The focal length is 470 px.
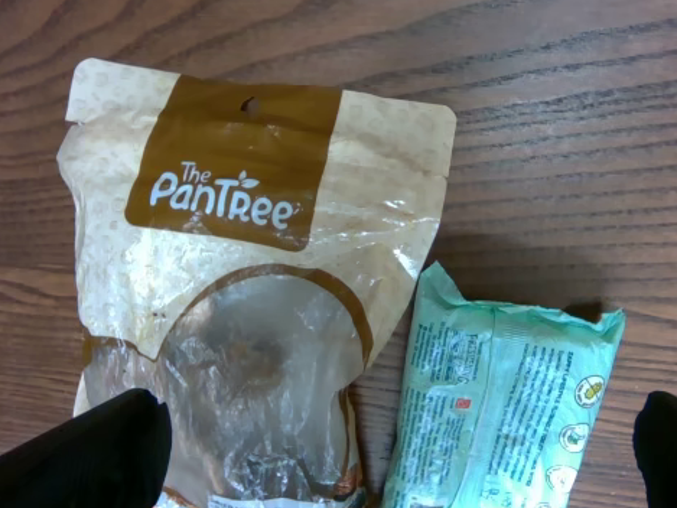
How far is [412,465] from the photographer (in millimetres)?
182

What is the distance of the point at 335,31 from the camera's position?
0.590ft

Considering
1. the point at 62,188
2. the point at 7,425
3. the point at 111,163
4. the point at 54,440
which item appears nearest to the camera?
the point at 54,440

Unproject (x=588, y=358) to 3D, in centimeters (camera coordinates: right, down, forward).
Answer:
(8.7, 3.7, 15.5)

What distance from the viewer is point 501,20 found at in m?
0.17

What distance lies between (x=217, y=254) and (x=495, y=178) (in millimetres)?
109

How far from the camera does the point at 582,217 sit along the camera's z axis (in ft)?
0.56

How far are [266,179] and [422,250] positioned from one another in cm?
6.2

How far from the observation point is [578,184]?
17.0 cm

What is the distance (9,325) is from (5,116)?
3.89 inches

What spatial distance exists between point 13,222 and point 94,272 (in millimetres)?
76

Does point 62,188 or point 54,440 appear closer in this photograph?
point 54,440

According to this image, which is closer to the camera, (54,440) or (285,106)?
(54,440)

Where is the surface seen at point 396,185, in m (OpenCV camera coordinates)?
(0.021, -0.024, 0.167)

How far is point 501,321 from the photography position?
160 mm

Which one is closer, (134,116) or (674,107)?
(674,107)

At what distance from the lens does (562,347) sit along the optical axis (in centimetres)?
15.5

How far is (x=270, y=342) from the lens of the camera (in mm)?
180

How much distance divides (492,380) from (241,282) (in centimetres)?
9.9

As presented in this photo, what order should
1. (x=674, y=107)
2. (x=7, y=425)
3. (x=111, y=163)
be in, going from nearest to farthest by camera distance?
(x=674, y=107) < (x=111, y=163) < (x=7, y=425)

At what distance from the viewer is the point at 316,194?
169 millimetres

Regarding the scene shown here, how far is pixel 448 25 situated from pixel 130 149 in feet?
0.42

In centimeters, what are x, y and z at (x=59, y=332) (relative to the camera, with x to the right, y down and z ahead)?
(-13.2, 3.8, 23.7)
